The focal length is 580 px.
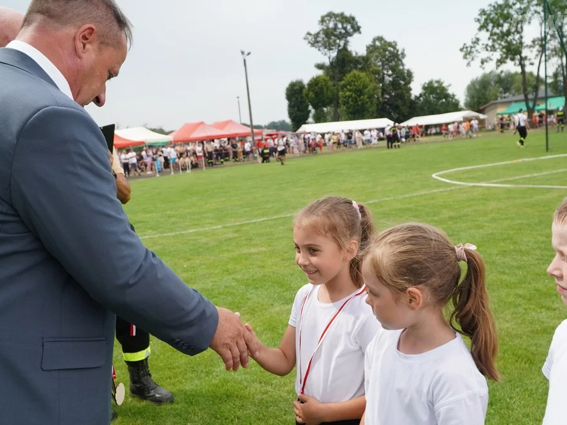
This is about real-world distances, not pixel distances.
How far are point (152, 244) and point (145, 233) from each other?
1.50 metres

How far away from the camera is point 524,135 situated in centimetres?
2948

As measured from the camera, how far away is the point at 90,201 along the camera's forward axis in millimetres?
2103

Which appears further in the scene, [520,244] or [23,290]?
[520,244]

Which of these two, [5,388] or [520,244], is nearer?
[5,388]

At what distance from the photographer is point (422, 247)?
2482mm

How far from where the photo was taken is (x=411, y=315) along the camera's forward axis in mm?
2391

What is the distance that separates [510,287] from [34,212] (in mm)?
5590

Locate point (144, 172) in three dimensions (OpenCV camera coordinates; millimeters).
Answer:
(-10495, -3002, 44261)

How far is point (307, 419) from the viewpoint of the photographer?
2816 mm

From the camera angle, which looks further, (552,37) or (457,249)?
(552,37)

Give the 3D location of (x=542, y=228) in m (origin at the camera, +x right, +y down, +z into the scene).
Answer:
(4.12, 0.25, 9.12)

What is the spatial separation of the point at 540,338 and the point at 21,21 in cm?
482

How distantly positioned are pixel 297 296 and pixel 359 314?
489mm

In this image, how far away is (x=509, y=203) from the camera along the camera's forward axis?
38.2ft

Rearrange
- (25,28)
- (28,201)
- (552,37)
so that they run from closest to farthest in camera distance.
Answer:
(28,201), (25,28), (552,37)

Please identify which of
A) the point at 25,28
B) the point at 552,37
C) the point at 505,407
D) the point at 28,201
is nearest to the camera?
the point at 28,201

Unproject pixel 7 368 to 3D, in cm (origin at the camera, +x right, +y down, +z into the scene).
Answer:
(-97, 55, 207)

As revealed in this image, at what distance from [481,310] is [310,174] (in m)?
22.5

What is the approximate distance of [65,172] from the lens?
81.0 inches

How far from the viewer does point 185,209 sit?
16.4 metres

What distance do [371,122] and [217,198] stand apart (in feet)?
186

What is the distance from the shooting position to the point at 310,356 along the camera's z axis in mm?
2952
